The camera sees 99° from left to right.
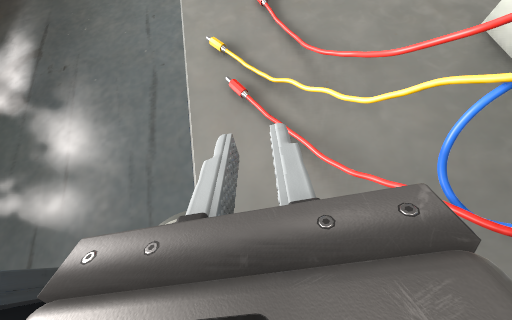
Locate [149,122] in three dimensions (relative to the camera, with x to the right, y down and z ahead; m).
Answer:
(-0.667, -0.235, 1.369)

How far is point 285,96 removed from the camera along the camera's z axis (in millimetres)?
315

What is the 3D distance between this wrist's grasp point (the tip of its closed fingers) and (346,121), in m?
0.185

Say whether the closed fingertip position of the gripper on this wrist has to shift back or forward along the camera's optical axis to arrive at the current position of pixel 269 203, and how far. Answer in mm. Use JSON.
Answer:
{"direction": "forward", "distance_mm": 105}

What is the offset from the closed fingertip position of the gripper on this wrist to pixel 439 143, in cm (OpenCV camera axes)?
(22.0, -0.7, 10.9)

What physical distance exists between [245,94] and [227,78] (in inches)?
1.73

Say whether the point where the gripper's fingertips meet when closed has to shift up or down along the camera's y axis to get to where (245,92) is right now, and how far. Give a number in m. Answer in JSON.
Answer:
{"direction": "up", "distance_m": 0.083}

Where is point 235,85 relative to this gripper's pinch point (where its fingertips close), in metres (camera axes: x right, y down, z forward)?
(-0.028, -0.095, 0.165)

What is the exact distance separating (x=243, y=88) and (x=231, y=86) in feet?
0.069

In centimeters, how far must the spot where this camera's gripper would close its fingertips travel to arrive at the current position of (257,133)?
14.6

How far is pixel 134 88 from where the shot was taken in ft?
4.927

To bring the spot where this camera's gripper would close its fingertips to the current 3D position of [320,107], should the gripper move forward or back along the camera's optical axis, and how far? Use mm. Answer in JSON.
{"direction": "forward", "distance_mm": 149}

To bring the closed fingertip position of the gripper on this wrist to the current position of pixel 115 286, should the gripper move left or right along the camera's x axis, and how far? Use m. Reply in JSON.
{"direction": "left", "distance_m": 0.035}

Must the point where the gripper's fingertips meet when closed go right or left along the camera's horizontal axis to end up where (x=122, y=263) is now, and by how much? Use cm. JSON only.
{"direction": "left", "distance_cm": 3.6}

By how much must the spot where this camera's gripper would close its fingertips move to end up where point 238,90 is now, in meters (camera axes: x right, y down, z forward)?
(-0.024, -0.087, 0.162)

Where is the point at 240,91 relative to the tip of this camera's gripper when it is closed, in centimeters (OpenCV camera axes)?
(-2.1, -8.5, 16.0)

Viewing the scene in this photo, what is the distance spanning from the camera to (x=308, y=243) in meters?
0.054

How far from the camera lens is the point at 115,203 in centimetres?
117.9

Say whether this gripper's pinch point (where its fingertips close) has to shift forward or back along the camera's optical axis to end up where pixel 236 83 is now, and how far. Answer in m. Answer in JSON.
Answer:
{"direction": "forward", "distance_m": 0.165}
